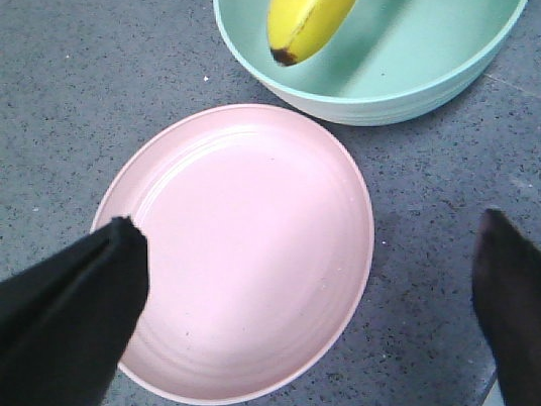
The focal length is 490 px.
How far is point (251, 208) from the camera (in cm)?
35.3
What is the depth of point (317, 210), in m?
0.341
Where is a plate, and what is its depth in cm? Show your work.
Pixel: (247, 201)
Endpoints: (210, 109), (266, 392)
Size in pixels = √((266 − 210)² + (392 − 109)²) = 288 px
Actual size ≈ 19.5 cm
Depth = focal length × actual size / size in pixels = 490 × 19.5 / 288 = 33.2 cm
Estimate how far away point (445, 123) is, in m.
0.353
